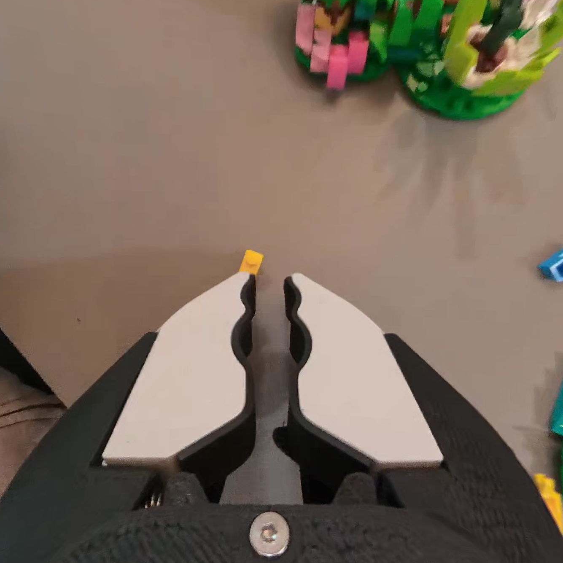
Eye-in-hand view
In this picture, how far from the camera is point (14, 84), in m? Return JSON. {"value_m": 0.171}
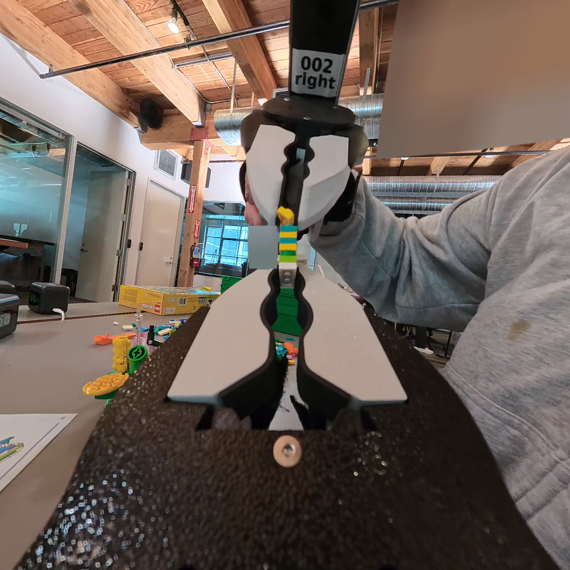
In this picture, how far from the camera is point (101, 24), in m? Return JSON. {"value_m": 2.304}
